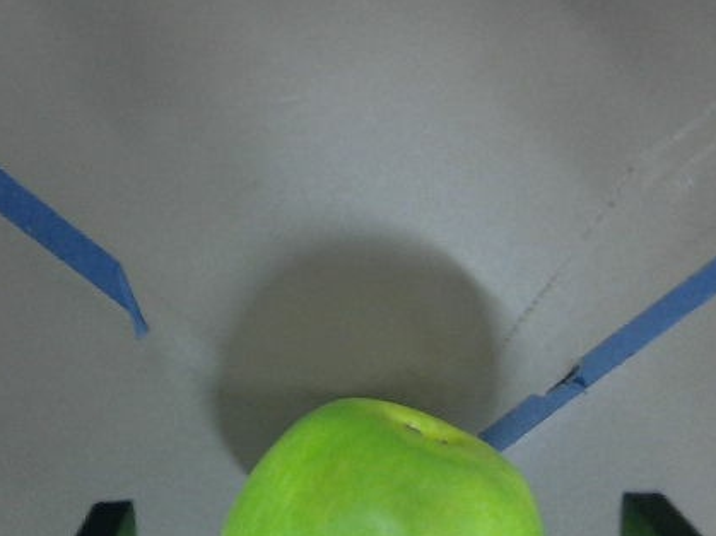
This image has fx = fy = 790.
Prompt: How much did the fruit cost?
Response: I can't tell the fruit's price from this photo.

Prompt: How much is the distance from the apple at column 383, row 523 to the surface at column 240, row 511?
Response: 4.2 centimetres

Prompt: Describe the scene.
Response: A green apple sits at the bottom of the view on a plain grayish surface, casting a rounded shadow. Strips of blue tape are stuck to the surface on the left and right, and dark gripper tips show at the bottom corners.

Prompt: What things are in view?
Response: Green apple, blue tape strips, dark gripper tips, grayish surface.

